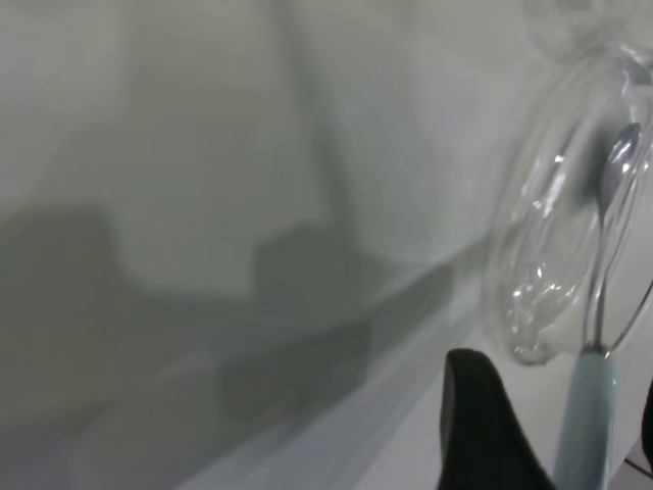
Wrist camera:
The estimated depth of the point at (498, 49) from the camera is 0.145 meters.
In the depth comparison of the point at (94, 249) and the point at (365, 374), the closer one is the point at (94, 249).
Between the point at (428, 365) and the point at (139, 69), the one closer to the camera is the point at (139, 69).
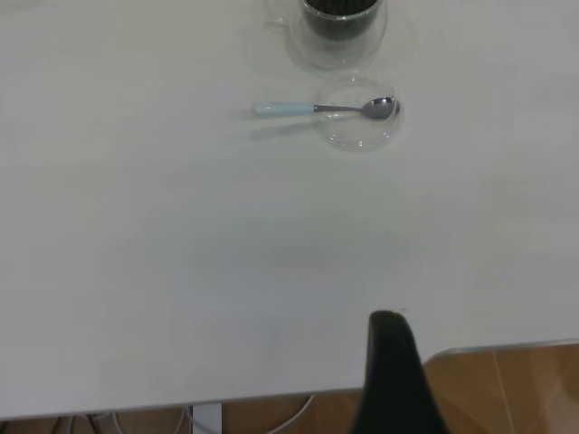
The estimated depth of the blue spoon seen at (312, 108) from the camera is 0.564 meters.
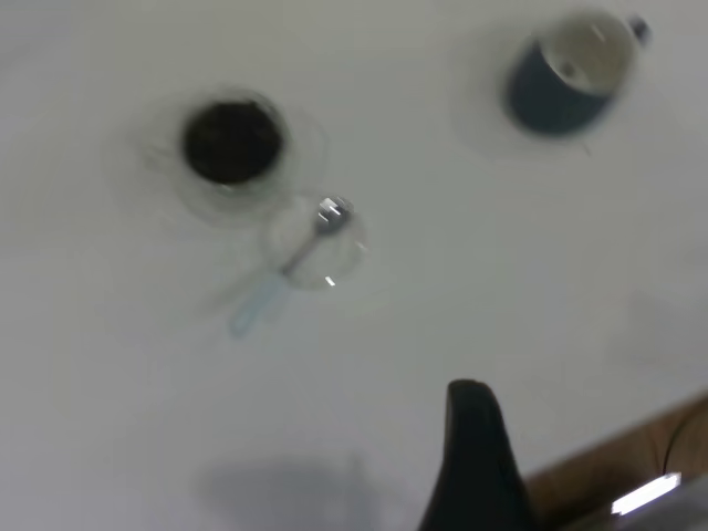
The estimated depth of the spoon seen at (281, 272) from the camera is 0.575 meters.
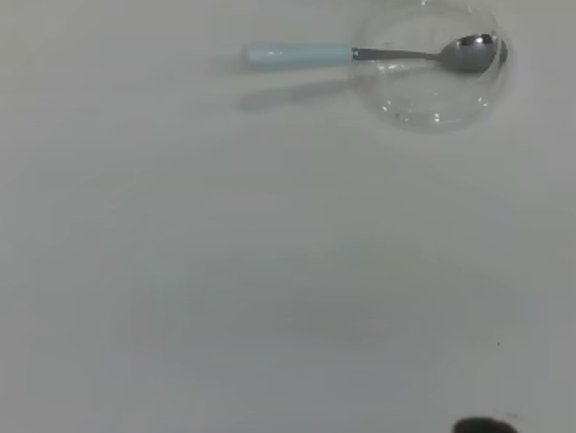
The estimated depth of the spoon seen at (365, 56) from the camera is 0.568 meters.
